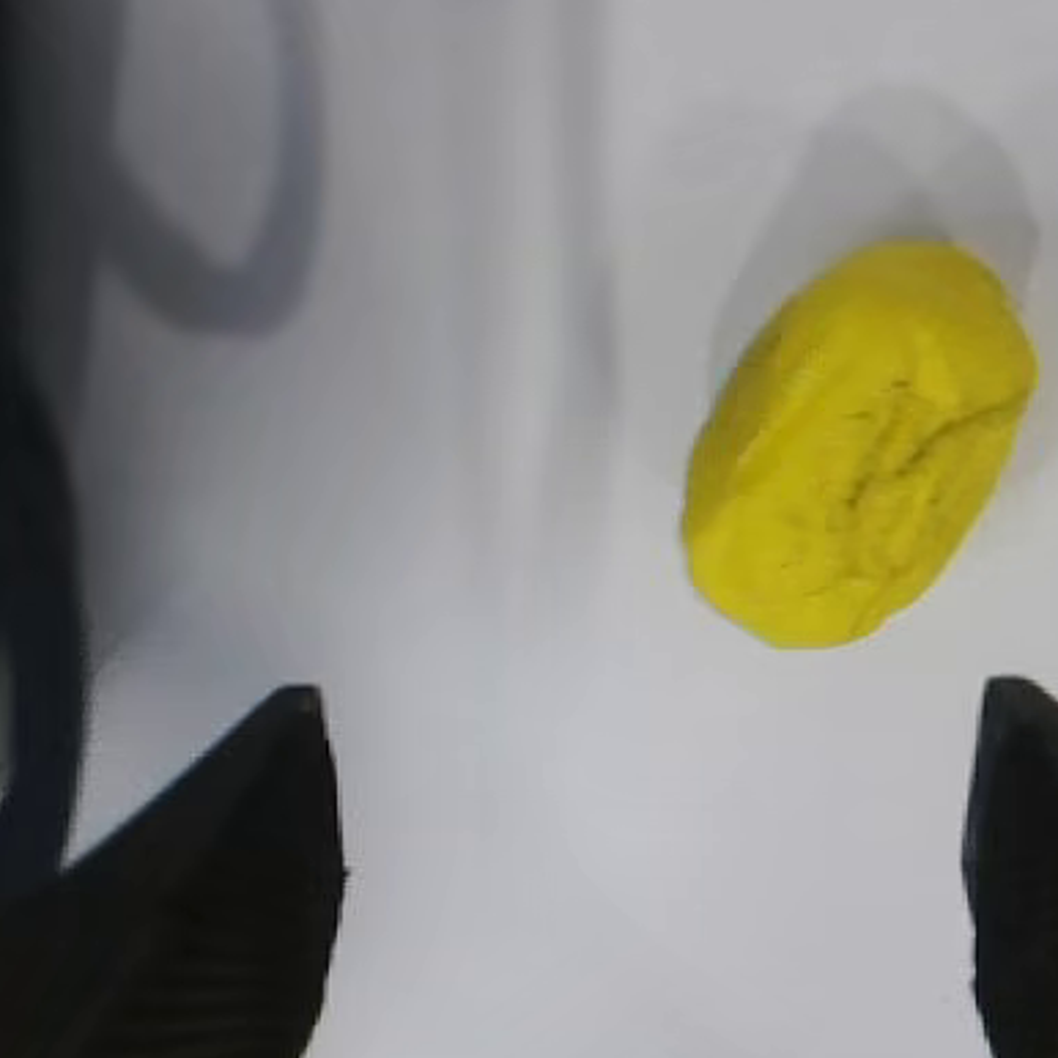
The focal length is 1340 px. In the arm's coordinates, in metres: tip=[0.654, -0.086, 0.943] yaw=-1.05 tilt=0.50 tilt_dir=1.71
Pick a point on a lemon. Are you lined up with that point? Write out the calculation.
Lemon: pixel (853, 448)
Going straight down, the gripper lands at: (938, 498)
Gap right in the image ≈ -0.013 m
Gap up in the image ≈ 0.008 m
Image right, in the arm's axes = (cos(yaw), sin(yaw)) = (cos(-1.05), sin(-1.05)) = (0.498, -0.867)
Image up, in the arm's axes = (-sin(yaw), cos(yaw)) = (0.867, 0.498)
Move = gap right × image right + gap up × image up = -0.013 × (0.498, -0.867) + 0.008 × (0.867, 0.498) = (0.000, 0.015) m
New position = tip + move = (0.654, -0.086) + (0.000, 0.015) = (0.654, -0.071) m
Distance to move = √(0.000² + 0.015²) = 0.015 m
Lined up (within 0.02 m)? 0.015 < 0.02, so yes
